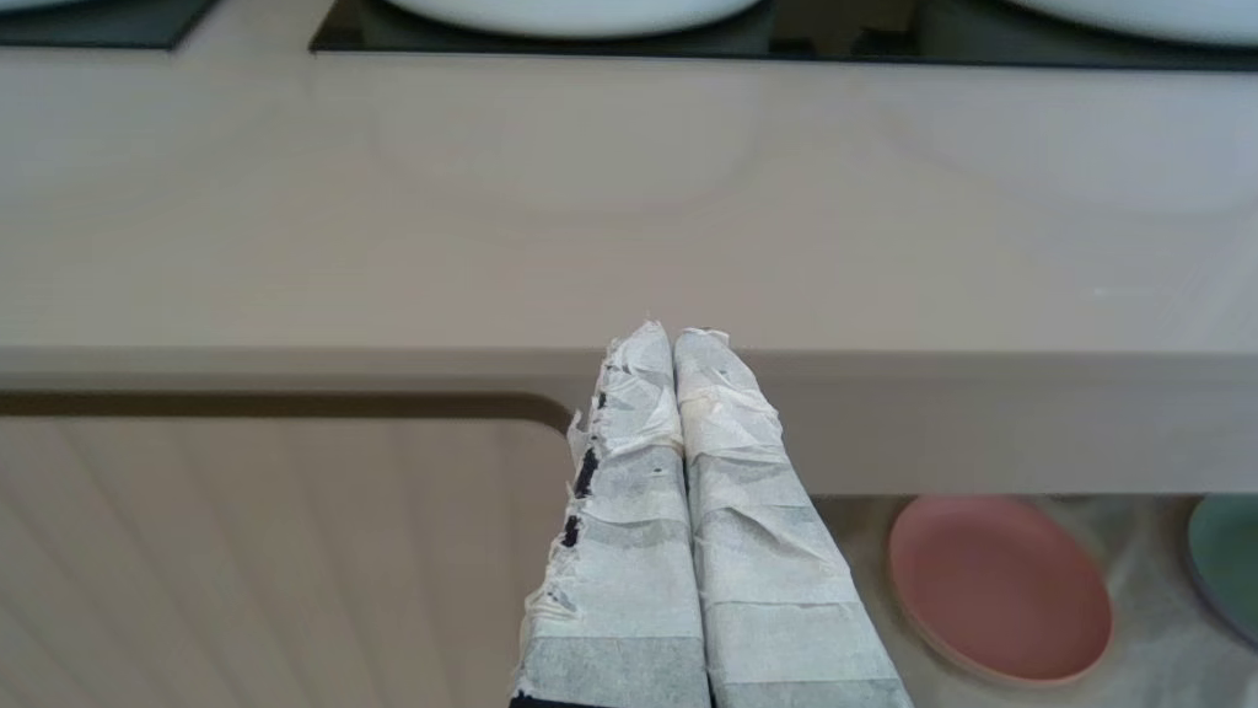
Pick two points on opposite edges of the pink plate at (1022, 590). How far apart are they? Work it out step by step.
True span ≈ 19.3 cm
Endpoints: (896, 590), (1106, 590)
Apparent span = 1106 - 896 = 210 px
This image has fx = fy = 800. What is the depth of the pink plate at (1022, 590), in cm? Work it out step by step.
Depth = focal length · true span / apparent span = 800 · 19.3 / 210 = 73.5 cm
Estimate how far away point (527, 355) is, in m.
0.302
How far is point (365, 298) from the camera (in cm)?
32.1
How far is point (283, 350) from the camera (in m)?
0.300
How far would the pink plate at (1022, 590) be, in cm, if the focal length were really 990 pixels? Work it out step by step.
Depth = focal length · true span / apparent span = 990 · 19.3 / 210 = 91.0 cm
